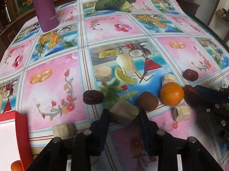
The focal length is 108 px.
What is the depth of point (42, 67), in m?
0.161
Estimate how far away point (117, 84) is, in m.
0.152
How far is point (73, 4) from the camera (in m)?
0.303
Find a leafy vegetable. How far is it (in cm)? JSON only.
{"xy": [115, 0], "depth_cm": 27.1}
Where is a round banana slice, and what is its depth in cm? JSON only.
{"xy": [103, 72], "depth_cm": 14.6}
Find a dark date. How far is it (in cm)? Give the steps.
Position in the image: (93, 97)
Opposite edges: (82, 97), (104, 97)
Size in the image = 104 - 82 = 22 px
True size ≈ 2.6 cm
Depth = focal length · true size / size in the image = 108 · 2.6 / 22 = 12.8 cm
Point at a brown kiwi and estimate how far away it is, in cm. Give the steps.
Position in the image: (148, 101)
Opposite edges: (138, 96), (157, 107)
Size in the image = √((157 - 138)² + (107 - 96)²) = 22 px
True size ≈ 2.6 cm
Depth = focal length · true size / size in the image = 108 · 2.6 / 22 = 12.8 cm
